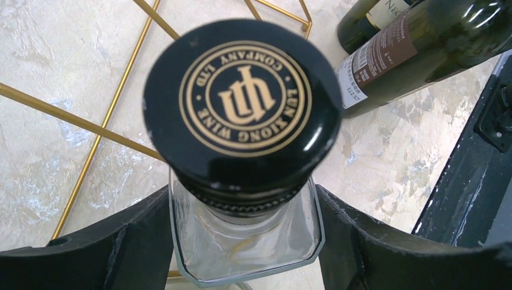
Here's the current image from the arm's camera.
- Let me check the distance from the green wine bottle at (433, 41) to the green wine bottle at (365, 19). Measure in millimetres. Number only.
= 156
